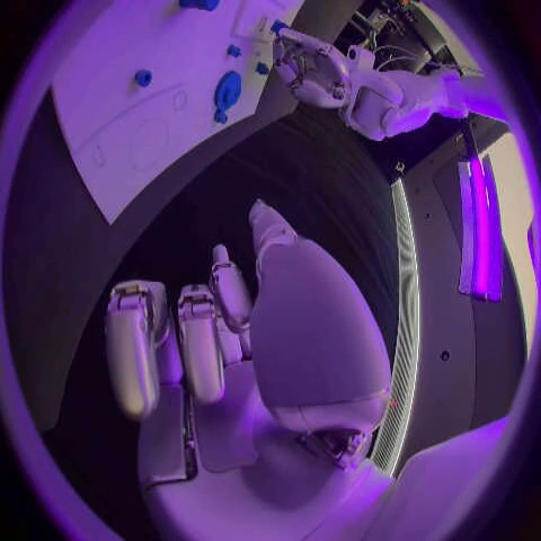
Operator: checking depth order, the spot at (151, 192) or the spot at (150, 160) nearer the camera?
Robot: the spot at (150, 160)
Operator: What is the distance between the camera and the spot at (214, 122) in m?
Robot: roughly 0.232 meters
Operator: whats closer to the camera the spot at (147, 204) or the spot at (174, 183)
Robot: the spot at (147, 204)
Operator: Does the spot at (196, 158) lie beyond 0.2 meters of the camera? Write 1 for yes and 0 for no.
Robot: 1
